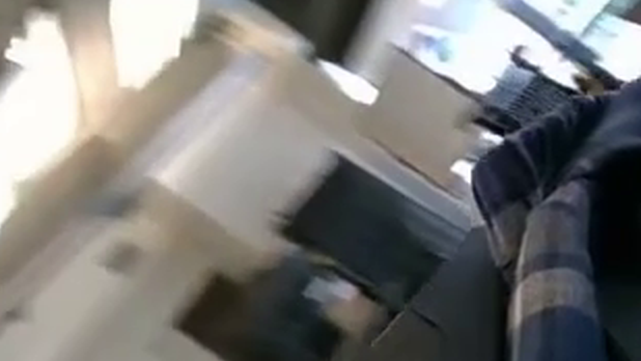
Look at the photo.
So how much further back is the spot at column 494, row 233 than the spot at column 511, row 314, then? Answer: About 0.9 in.
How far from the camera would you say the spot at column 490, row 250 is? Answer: About 3.6 in.
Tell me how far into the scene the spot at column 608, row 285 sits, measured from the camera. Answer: About 3.0 in.
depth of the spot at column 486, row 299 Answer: About 3.0 in.
